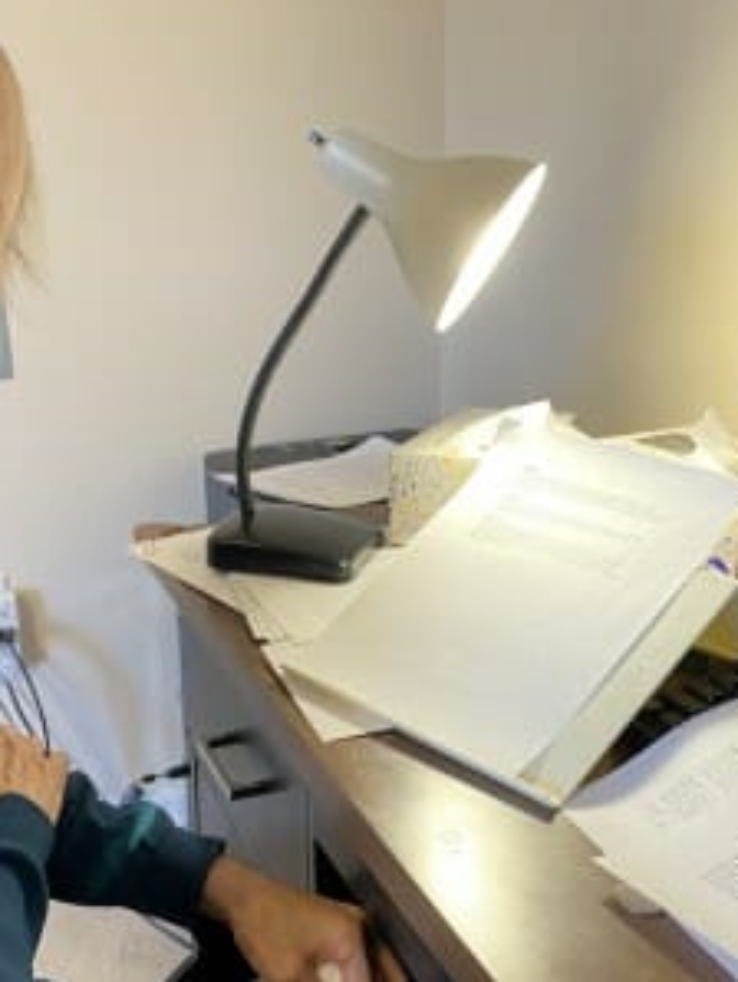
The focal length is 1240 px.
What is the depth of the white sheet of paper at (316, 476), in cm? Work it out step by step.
Edges: (251, 487), (399, 445)
Actual size ≈ 19.1 cm
Size in the image = √((399 − 251)² + (487 − 445)²) = 154 px
Distance from the camera = focal length × actual size ÷ size in the image = 1240 × 19.1 ÷ 154 = 153.8 cm
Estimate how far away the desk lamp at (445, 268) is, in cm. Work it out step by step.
Edges: (425, 156), (320, 582)
Actual size ≈ 38.7 cm
Size in the image = √((425 − 320)² + (582 − 156)²) = 439 px
Distance from the camera = focal length × actual size ÷ size in the image = 1240 × 38.7 ÷ 439 = 109.3 cm
